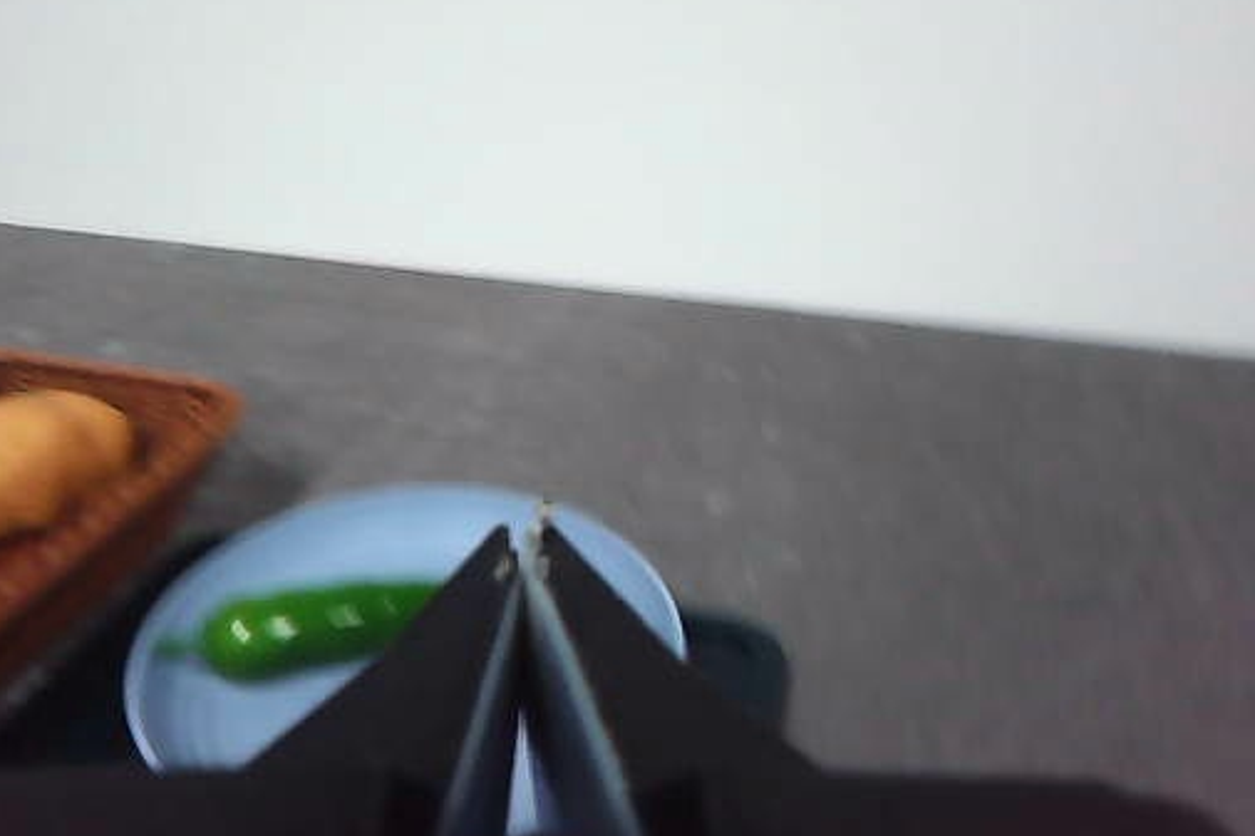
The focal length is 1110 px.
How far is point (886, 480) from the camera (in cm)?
57.2
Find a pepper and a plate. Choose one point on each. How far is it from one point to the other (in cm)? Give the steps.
Pepper: at (308, 626), depth ~ 41.9 cm
Plate: at (333, 551), depth ~ 47.7 cm
Difference in the image plane ~ 1.7 cm
Depth difference = 47.7 - 41.9 = 5.8 cm
Straight-line distance = sqrt(difference in the image plane**2 + depth difference**2) = sqrt(1.7**2 + 5.8**2) = 6.0 cm
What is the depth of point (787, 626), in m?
0.466
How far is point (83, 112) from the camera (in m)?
0.883
